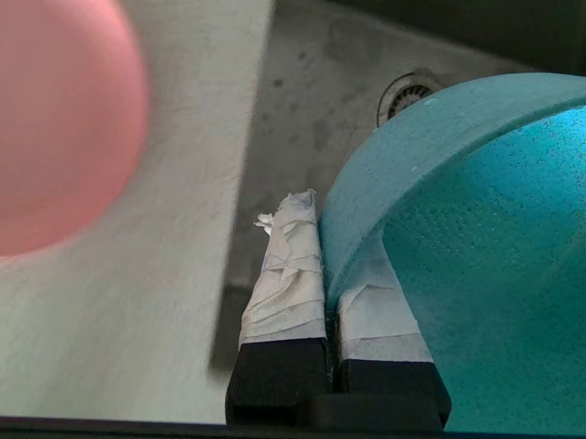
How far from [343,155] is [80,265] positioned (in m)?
0.371

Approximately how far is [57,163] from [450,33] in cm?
50.2

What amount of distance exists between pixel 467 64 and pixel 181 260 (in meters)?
0.498

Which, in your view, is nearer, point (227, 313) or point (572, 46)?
point (227, 313)

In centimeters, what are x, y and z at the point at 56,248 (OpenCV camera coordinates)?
(-16.3, 2.0, 26.6)

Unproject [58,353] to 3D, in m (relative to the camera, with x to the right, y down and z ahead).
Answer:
(-0.168, 0.096, 0.276)

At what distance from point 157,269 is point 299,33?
0.366 metres

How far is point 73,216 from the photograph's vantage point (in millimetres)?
259

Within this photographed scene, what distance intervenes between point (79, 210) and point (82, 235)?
2.0cm

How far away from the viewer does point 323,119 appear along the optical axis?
0.532m

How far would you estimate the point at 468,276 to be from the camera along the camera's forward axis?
6.99 inches

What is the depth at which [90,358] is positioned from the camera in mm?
282

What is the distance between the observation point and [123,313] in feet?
0.933

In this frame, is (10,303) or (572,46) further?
(572,46)

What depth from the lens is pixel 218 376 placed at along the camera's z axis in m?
0.310

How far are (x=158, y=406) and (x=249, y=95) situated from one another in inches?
9.72

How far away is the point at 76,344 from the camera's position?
278mm

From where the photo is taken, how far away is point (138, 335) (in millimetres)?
289

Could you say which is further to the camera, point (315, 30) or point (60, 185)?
point (315, 30)

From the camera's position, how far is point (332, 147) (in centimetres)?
54.2

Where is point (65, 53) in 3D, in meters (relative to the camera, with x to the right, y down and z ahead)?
(-0.146, -0.107, 0.249)
